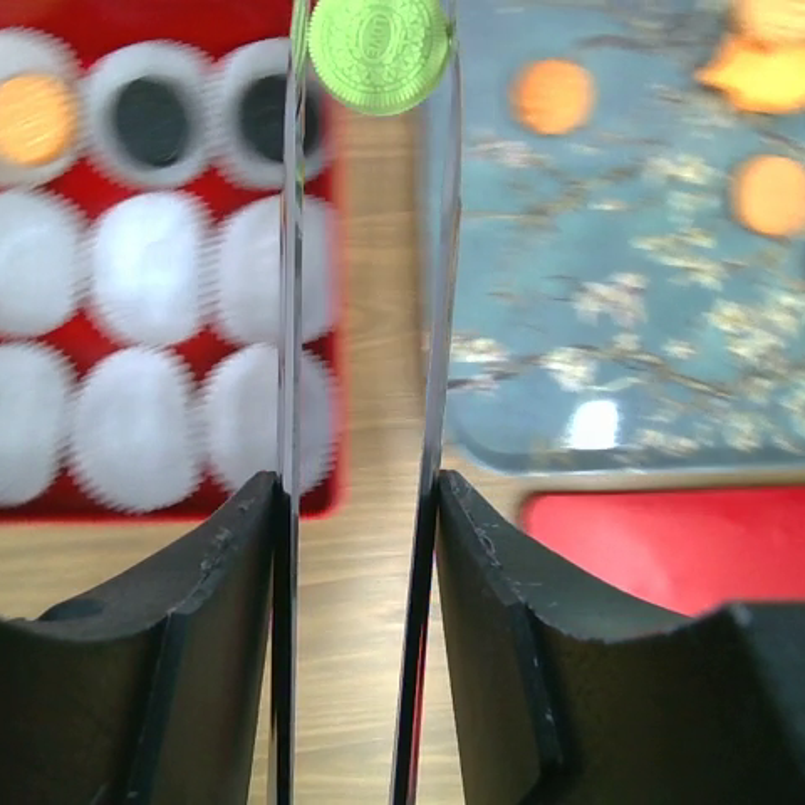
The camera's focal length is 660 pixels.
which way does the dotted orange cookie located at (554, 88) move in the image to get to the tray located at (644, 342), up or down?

down

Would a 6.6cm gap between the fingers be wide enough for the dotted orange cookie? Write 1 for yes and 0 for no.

1

